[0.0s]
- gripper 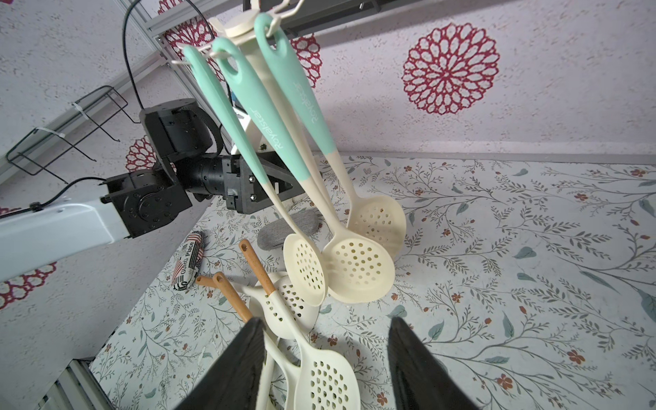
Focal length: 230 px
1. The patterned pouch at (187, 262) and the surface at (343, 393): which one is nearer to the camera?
The surface at (343, 393)
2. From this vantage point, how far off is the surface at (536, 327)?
Roughly 12.7 inches
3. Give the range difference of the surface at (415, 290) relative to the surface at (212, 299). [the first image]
Roughly -5.7 inches
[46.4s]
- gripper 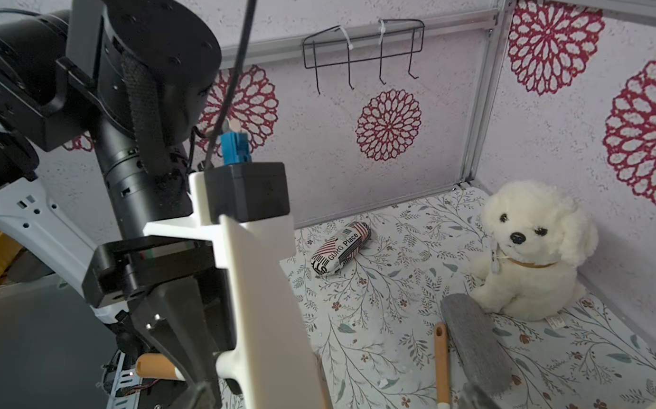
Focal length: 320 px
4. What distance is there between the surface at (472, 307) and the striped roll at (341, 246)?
Roughly 10.6 inches
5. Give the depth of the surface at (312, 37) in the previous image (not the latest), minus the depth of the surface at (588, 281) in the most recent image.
-4.0 inches
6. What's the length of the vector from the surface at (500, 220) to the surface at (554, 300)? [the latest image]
Roughly 6.7 inches
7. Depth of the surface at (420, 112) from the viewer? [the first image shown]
Roughly 21.5 inches
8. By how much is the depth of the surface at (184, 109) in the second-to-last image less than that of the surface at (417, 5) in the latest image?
14.7 inches
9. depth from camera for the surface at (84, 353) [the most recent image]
Roughly 22.4 inches
